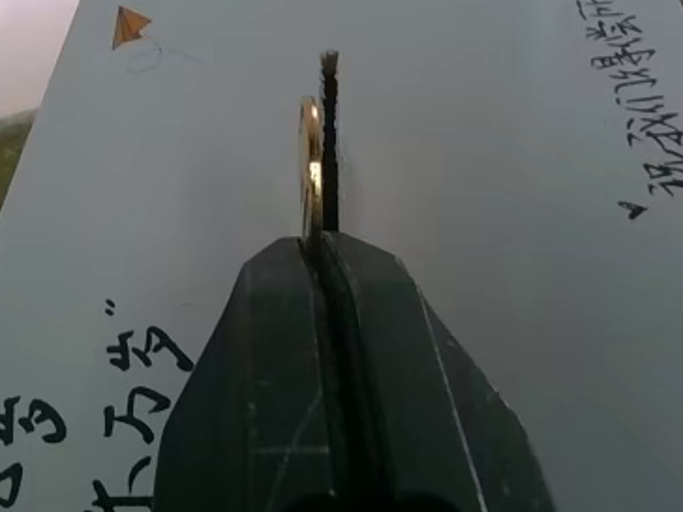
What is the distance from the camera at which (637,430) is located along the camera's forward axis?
9.7cm

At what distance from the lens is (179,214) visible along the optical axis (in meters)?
0.126

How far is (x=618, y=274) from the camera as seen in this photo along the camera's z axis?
0.363 ft

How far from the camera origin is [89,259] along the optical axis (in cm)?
12.2

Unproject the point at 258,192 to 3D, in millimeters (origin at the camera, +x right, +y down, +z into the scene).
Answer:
(-14, -11, 128)

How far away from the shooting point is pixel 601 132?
0.128 metres

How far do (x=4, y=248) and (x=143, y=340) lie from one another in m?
0.037

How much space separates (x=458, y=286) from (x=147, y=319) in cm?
4.7

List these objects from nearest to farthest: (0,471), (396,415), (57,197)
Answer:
(396,415) < (0,471) < (57,197)

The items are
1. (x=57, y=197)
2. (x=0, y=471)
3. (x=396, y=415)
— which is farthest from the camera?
(x=57, y=197)

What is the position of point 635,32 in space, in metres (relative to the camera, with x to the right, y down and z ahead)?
(0.055, -0.042, 0.144)

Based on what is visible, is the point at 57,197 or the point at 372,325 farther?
the point at 57,197

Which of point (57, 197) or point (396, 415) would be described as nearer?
point (396, 415)

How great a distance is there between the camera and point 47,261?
123 mm

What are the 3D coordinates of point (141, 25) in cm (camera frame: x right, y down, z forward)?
(-4.6, -5.4, 16.7)

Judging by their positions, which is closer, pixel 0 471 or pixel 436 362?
pixel 436 362

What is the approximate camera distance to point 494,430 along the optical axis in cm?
6.6

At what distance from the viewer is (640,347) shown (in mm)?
104

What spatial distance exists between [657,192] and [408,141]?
0.039m

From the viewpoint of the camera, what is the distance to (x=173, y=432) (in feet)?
0.220

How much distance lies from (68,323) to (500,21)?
100mm

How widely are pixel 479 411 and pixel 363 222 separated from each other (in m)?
0.058

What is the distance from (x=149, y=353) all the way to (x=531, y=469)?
0.210ft
